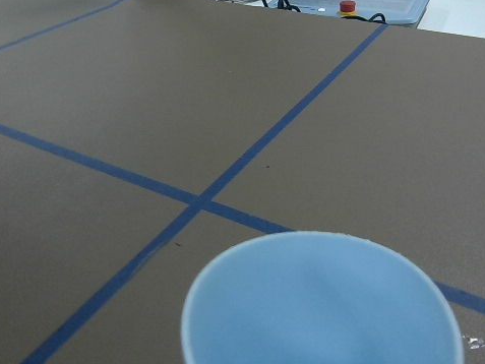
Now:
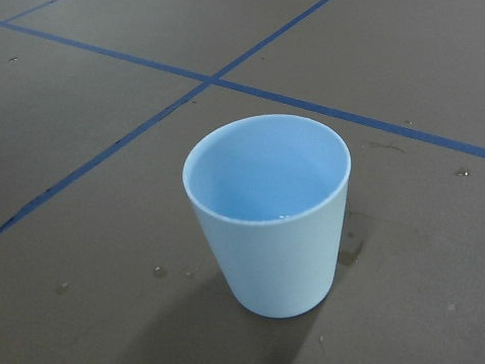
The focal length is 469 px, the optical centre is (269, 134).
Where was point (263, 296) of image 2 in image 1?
out of view
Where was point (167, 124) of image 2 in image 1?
[140, 289]
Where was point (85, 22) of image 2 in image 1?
[16, 95]
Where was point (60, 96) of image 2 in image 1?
out of view
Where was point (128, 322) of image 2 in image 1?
out of view
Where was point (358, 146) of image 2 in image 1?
hidden
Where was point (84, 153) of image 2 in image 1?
[4, 350]
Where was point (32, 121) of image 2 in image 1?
out of view
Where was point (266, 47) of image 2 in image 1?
[269, 148]
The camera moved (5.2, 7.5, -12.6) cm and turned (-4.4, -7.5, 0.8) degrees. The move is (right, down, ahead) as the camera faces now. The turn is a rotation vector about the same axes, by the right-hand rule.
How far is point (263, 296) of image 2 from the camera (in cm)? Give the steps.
In image 1: out of view, so can't triangulate
Estimated depth: about 22.5 cm
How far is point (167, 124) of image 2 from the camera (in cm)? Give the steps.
In image 1: (140, 289)
Lens distortion: small
Corrected for the turn = (140, 289) rotated by (4.4, 7.5, -0.8) degrees = (208, 248)
Shift in y = 248 - 124 = 124 px
Pixels from centre = 248 - 134 = 114 px
Depth = (focal length * move down - pixels from centre * move ahead) / shift = (469 * 7.5 - 114 * (-12.6)) / 124 = (3517.5 - (-1436.4)) / 124 = 4953.9 / 124 = 40.0 cm
